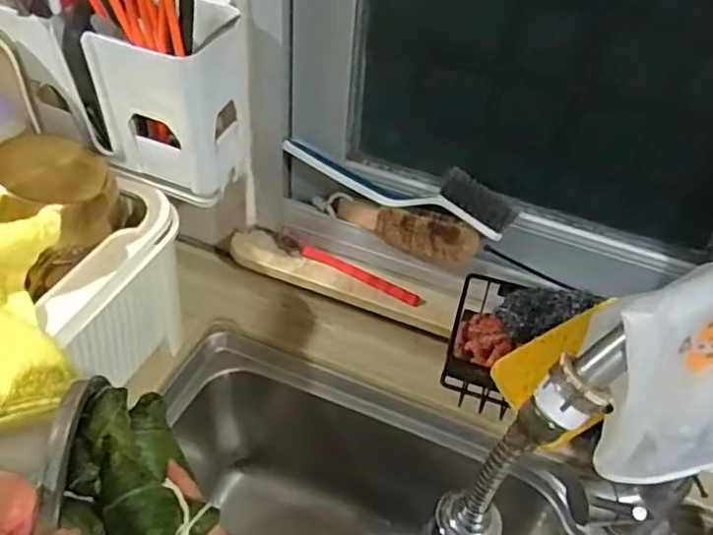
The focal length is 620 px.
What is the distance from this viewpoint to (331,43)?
0.61m

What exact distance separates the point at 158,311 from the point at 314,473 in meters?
0.34

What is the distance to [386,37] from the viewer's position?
60.0cm

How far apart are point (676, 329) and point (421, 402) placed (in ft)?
1.37

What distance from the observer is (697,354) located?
0.33 meters

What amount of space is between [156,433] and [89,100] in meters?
0.32

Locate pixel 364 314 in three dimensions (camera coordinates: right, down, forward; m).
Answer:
(0.010, 0.054, 0.724)

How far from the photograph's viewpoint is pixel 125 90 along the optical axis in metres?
0.52

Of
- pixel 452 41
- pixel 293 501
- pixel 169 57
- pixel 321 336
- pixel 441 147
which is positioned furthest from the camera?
pixel 293 501

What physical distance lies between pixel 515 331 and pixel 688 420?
153 millimetres

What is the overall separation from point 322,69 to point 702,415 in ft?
1.52

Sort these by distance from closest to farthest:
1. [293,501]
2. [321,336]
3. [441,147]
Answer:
1. [441,147]
2. [321,336]
3. [293,501]

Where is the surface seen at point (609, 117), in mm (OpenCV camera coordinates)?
(229, -136, 563)

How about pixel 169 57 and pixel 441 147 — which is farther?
pixel 441 147

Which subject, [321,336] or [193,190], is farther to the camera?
[321,336]

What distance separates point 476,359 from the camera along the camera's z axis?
475 mm

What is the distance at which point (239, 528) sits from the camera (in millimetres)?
797

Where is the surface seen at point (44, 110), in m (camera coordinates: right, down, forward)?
(-0.295, -0.149, 0.590)

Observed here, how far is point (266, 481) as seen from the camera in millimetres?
831

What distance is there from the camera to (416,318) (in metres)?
0.65

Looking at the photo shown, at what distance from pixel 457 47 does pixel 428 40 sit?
0.03m

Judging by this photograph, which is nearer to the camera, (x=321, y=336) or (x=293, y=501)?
(x=321, y=336)

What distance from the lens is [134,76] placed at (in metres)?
0.51
